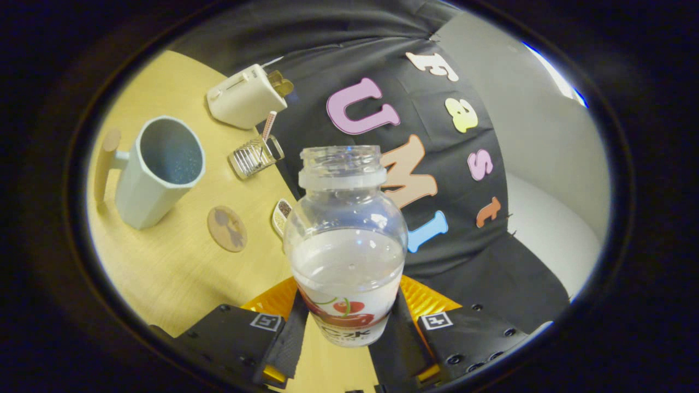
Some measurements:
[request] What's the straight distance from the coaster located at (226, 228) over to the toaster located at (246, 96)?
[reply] about 31.9 centimeters
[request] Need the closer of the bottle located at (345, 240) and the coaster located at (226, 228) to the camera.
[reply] the bottle
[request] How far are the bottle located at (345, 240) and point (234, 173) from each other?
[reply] about 34.6 centimeters
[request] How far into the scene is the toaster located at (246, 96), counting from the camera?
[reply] about 26.9 centimeters
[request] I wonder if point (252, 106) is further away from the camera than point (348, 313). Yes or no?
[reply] yes
